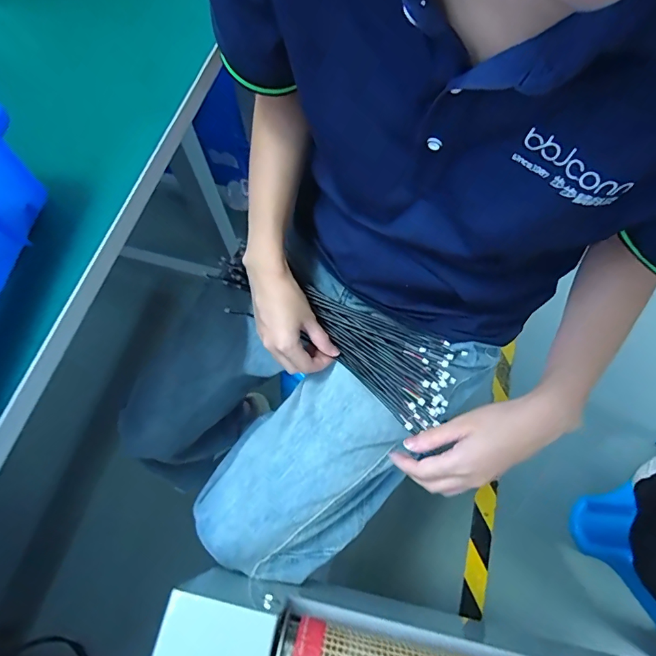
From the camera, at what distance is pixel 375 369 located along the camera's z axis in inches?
17.70

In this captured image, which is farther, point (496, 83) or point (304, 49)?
point (304, 49)

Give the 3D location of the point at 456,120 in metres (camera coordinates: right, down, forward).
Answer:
(0.085, -0.138, 0.278)

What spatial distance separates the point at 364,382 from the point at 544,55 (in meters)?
0.316

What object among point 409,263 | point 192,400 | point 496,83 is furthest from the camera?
point 192,400

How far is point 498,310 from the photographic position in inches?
17.07

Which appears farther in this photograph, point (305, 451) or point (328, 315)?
point (328, 315)

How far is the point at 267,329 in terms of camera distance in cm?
42.3

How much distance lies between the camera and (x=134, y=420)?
20.42 inches

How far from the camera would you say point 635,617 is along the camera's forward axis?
0.812 meters

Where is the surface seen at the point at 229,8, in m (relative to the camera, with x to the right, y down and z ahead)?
(-0.070, -0.229, 0.298)

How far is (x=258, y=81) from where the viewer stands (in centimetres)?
34.3

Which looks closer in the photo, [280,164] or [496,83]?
[496,83]

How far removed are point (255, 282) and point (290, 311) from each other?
0.047 metres

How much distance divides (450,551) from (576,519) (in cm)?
27.6

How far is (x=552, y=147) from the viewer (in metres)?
0.270

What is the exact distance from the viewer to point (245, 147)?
0.964 m

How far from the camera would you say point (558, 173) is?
276 mm

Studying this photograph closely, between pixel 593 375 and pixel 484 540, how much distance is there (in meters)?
0.676

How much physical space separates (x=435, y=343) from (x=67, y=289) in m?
0.337

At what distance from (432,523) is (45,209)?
868 mm

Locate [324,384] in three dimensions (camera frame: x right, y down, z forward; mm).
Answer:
(-4, 62, 462)

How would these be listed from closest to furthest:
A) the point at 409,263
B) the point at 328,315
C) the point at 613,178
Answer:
the point at 613,178 < the point at 409,263 < the point at 328,315
